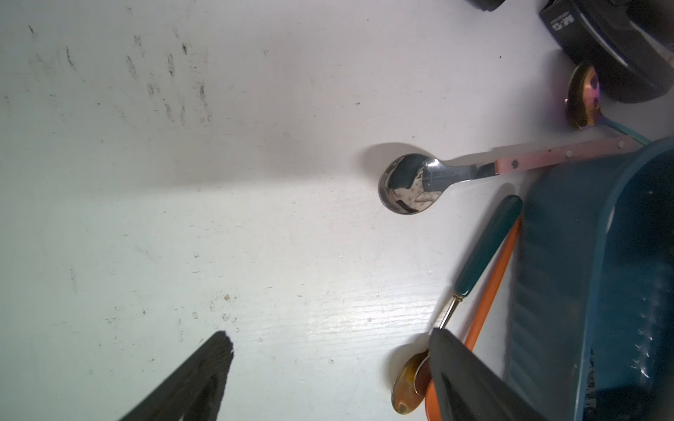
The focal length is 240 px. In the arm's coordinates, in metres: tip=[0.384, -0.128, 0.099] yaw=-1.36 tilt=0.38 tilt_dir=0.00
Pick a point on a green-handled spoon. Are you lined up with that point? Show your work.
Green-handled spoon: at (413, 379)
Spot straight below the gripper: (324, 265)
Offset right in the picture ≈ 0.071 m
Offset up in the picture ≈ -0.091 m
Picture right, in the arm's axes = (cos(yaw), sin(yaw)) = (cos(-1.36), sin(-1.36)) = (0.209, -0.978)
Picture up, in the arm's axes = (-sin(yaw), cos(yaw)) = (0.978, 0.209)
Move = offset right · picture right + offset up · picture up = 0.071 · (0.209, -0.978) + (-0.091) · (0.978, 0.209) = (-0.074, -0.088) m
New position = tip + move = (0.384, -0.128) + (-0.074, -0.088) = (0.310, -0.216) m
Distance to move = √((-0.074)² + (-0.088)²) = 0.115 m
Lined up (within 0.02 m)? 0.115 ≥ 0.02, so no
